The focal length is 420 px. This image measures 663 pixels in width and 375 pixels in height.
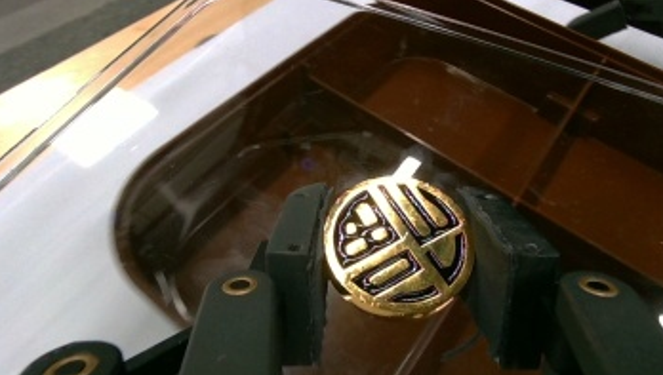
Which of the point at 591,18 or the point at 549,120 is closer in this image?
the point at 549,120

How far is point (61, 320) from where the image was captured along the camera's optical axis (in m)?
0.196

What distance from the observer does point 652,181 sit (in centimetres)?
24.9

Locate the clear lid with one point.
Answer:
[189,10]

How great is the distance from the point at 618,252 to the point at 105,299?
0.269 meters

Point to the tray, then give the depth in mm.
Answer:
[532, 25], 248 mm

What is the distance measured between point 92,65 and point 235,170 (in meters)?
0.186

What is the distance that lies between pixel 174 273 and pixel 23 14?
1685mm

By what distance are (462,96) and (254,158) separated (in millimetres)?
150

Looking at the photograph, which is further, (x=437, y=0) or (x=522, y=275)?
(x=437, y=0)

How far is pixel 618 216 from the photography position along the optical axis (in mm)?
233

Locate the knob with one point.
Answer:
(401,248)

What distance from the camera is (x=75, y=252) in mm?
217

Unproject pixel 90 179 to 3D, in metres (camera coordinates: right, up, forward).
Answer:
(-0.136, 0.004, 0.242)

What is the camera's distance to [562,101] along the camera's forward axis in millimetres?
261

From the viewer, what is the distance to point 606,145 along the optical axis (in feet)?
0.865

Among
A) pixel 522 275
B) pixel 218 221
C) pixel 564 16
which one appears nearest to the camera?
pixel 522 275

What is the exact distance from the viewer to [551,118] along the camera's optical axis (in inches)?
10.68

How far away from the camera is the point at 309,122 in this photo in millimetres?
241

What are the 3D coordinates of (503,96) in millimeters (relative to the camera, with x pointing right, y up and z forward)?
(122, 64, 285)
